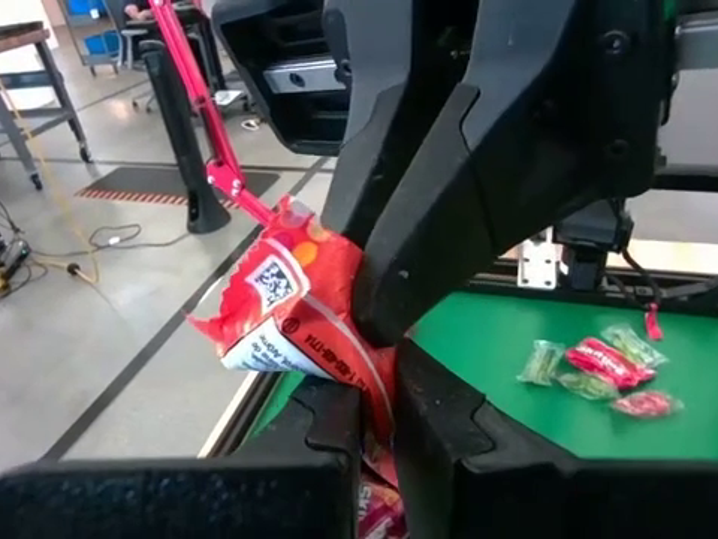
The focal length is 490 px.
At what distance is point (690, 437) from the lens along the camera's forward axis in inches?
19.67

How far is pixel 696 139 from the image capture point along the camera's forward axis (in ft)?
3.04

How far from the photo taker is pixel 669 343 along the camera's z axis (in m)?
0.60

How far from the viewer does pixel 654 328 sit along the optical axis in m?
0.62

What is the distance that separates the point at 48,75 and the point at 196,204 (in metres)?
1.93

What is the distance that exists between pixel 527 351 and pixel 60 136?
5.05 meters

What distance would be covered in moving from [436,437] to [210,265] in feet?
8.27

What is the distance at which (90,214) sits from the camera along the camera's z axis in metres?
3.12

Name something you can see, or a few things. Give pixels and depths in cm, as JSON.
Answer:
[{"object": "orange-red wrapped candy", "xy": [281, 307], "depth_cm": 8.6}]

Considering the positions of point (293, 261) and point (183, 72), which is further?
point (183, 72)

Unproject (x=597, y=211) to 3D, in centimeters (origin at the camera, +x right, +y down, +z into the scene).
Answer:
(27.8, -6.7, 58.3)

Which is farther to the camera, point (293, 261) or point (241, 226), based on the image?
point (241, 226)

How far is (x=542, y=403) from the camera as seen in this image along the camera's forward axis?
0.55 meters

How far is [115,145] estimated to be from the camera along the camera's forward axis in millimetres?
4132

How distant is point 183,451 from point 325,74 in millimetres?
1627

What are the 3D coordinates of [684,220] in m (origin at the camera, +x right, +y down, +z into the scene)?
(1.443, -0.216, 2.229)

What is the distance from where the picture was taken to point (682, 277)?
0.68m

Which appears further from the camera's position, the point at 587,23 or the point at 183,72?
the point at 183,72
